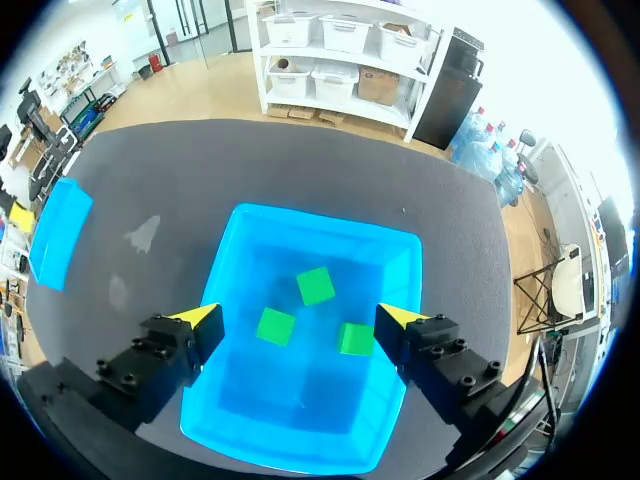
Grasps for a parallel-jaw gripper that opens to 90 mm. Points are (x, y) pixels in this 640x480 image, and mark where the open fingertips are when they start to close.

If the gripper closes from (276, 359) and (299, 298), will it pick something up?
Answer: No

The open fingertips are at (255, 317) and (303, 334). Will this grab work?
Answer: Yes

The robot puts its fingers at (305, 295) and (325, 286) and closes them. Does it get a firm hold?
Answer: No

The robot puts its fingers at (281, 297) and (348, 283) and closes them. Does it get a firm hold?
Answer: Yes

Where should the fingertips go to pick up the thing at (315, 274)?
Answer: [[290, 296], [338, 281]]

